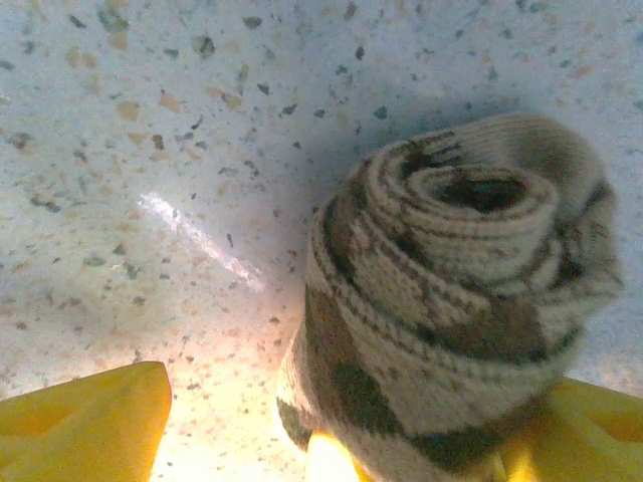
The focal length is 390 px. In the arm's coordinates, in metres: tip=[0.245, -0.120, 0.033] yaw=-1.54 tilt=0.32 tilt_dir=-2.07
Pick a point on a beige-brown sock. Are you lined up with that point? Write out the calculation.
Beige-brown sock: at (452, 302)
Where the gripper would land: (304, 315)
Gap right in the picture ~ 0.016 m
Gap up in the picture ~ 0.038 m
Picture right, in the arm's axes = (cos(yaw), sin(yaw)) = (cos(-1.54), sin(-1.54)) = (0.031, -1.000)
Picture up, in the arm's axes = (-sin(yaw), cos(yaw)) = (1.000, 0.031)
Move = gap right * picture right + gap up * picture up = 0.016 * (0.031, -1.000) + 0.038 * (1.000, 0.031) = (0.038, -0.015) m
Target = tip + move = (0.245, -0.120) + (0.038, -0.015) = (0.283, -0.135) m
Distance to move = sqrt(0.038**2 + (-0.015)**2) = 0.041 m
Lined up (within 0.02 m)? 0.041 >= 0.02, so no
